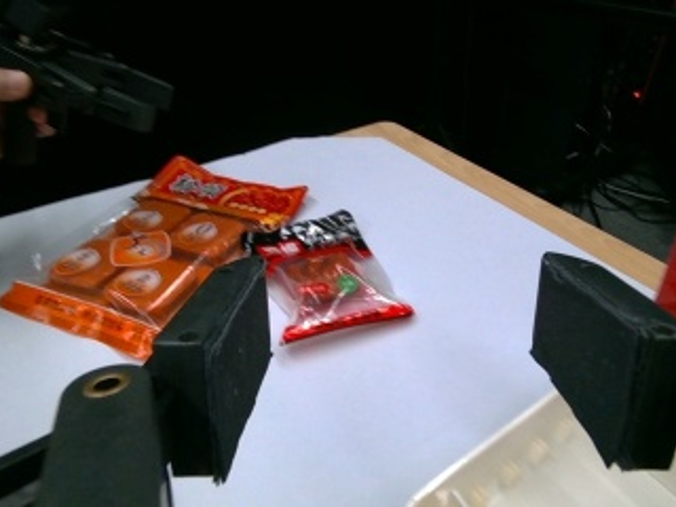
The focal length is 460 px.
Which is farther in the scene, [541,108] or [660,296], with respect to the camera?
[541,108]

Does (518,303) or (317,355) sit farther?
(518,303)

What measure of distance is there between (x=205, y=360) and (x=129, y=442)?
0.051 ft

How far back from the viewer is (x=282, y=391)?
326 millimetres

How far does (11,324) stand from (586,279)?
445 millimetres

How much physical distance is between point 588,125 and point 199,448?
6.254 feet

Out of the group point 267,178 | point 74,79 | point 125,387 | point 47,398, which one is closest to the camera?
point 125,387

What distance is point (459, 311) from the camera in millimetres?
380

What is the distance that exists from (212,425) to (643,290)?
0.43m

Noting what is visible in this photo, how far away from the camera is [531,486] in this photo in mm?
260

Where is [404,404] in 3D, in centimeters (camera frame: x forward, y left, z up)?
(31.2, -4.6, -10.3)

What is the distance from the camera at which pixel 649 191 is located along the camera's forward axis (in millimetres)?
1753

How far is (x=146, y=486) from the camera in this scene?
0.158 ft

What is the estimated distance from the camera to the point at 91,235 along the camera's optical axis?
0.49m

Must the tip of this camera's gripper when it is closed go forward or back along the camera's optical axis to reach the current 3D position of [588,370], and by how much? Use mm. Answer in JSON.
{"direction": "back", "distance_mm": 33}

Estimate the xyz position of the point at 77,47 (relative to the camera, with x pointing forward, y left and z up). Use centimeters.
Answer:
(41.9, 23.1, 18.3)

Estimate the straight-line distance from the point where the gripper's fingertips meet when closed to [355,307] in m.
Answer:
0.26

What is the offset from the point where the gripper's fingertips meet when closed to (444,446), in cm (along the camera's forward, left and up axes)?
(17.5, -5.2, -11.6)

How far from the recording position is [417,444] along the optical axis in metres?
0.29

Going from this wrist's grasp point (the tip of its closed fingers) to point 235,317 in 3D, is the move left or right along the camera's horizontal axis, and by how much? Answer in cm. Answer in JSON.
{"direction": "left", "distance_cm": 3.2}

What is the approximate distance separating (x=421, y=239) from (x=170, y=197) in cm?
28.0

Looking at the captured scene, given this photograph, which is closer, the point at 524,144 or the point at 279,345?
the point at 279,345

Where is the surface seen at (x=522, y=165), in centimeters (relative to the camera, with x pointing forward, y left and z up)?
(165.9, -68.5, 32.5)

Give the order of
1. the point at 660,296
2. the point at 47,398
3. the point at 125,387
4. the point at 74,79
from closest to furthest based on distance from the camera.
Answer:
1. the point at 125,387
2. the point at 660,296
3. the point at 47,398
4. the point at 74,79

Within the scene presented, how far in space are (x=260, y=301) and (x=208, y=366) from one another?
0.03 metres

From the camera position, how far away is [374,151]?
2.052ft

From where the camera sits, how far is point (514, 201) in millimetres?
524
